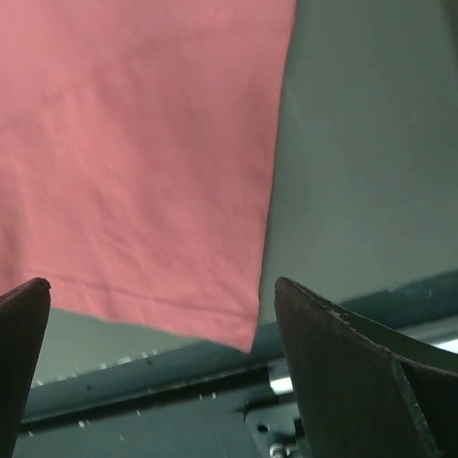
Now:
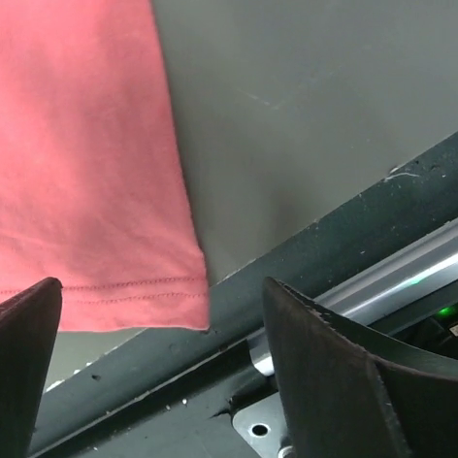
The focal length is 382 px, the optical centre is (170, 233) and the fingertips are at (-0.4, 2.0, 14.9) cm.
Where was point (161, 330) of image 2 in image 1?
[215, 344]
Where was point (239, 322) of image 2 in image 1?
[266, 351]
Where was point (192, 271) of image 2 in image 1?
[249, 312]
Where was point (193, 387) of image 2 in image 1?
[221, 388]
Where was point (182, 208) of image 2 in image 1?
[256, 271]
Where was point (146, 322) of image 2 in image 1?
[209, 337]
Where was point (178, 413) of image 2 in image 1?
[206, 404]
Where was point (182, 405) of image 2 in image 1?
[212, 398]
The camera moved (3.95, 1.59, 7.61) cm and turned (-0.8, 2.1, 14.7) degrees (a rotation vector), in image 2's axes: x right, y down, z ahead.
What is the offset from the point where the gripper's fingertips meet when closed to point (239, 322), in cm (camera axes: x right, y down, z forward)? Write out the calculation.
In image 1: (266, 351)
Lens distortion: small
Without the rotation = (266, 351) rotated by (0.8, -2.1, -14.7) degrees = (277, 318)
Parallax in x = 277 − 239 = 38 px
Pixels from centre = 277 − 170 = 107 px
Depth = (focal length × move right − pixels from centre × move ahead) ÷ parallax = (382 × 3.95 − 107 × 7.61) ÷ 38 = (1508.9 − 814.27) ÷ 38 = 694.63 ÷ 38 = 18.3 cm
Right of the camera = (x − centre x) × depth ÷ focal length = (239 − 170) × 18.3 ÷ 382 = 3.3 cm
Down from the camera = (y − centre y) × depth ÷ focal length = (322 − 233) × 18.3 ÷ 382 = 4.3 cm
Offset = (right, down, depth) − fingertips = (3.3, 4.3, 18.3) − (-0.4, 2.0, 14.9) = (3.7, 2.3, 3.4) cm
Would closing now pinch that exact spot? no
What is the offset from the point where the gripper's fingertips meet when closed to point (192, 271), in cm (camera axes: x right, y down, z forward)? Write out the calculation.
In image 1: (249, 312)
Lens distortion: small
Without the rotation = (249, 312) rotated by (0.8, -2.1, -14.7) degrees = (251, 285)
Parallax in x = 251 − 192 = 59 px
Pixels from centre = 251 − 170 = 81 px
Depth = (focal length × move right − pixels from centre × move ahead) ÷ parallax = (382 × 3.95 − 81 × 7.61) ÷ 59 = (1508.9 − 616.41) ÷ 59 = 892.49 ÷ 59 = 15.1 cm
Right of the camera = (x − centre x) × depth ÷ focal length = (192 − 170) × 15.1 ÷ 382 = 0.9 cm
Down from the camera = (y − centre y) × depth ÷ focal length = (271 − 233) × 15.1 ÷ 382 = 1.5 cm
Offset = (right, down, depth) − fingertips = (0.9, 1.5, 15.1) − (-0.4, 2.0, 14.9) = (1.3, -0.5, 0.2) cm
Would closing now pinch that exact spot? maybe
